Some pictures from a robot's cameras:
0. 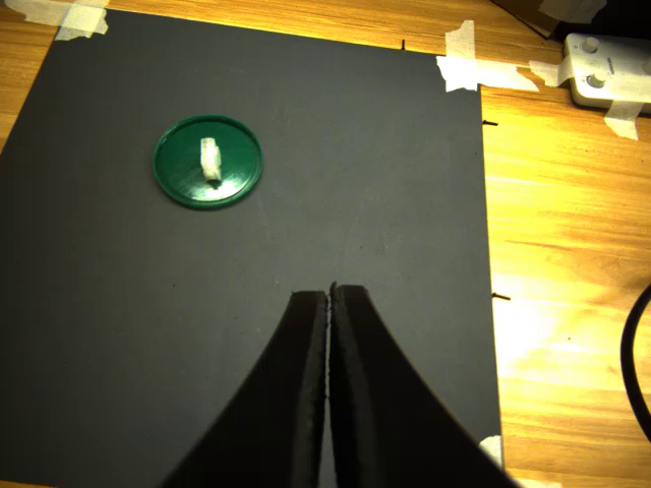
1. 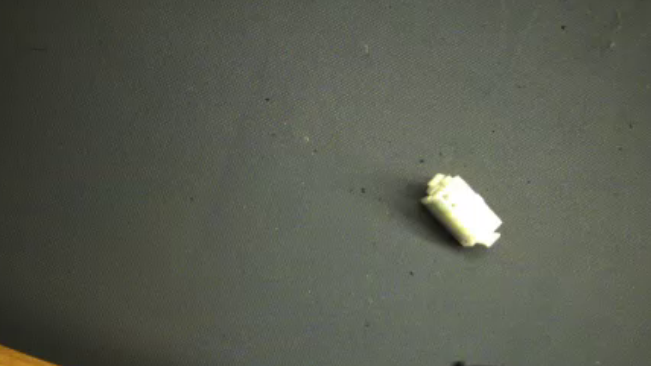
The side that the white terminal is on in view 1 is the right.
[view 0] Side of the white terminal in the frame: left.
